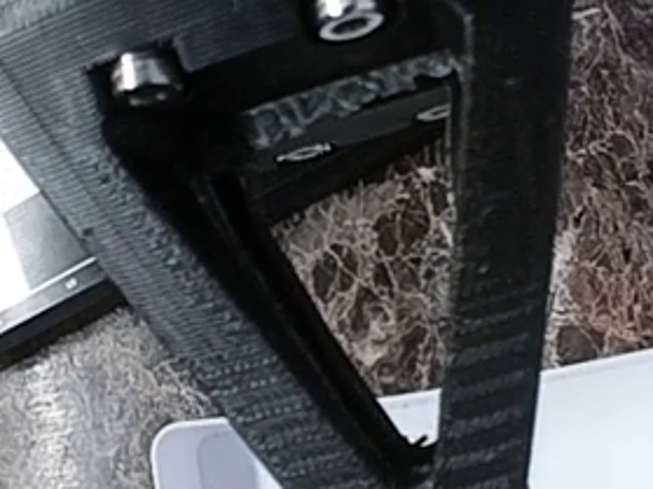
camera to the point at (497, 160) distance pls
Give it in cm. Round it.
7

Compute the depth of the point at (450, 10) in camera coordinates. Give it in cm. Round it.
6

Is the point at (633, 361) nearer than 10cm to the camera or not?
no

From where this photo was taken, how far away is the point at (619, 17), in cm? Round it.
27

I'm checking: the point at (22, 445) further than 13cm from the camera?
yes

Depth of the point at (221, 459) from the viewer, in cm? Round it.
26

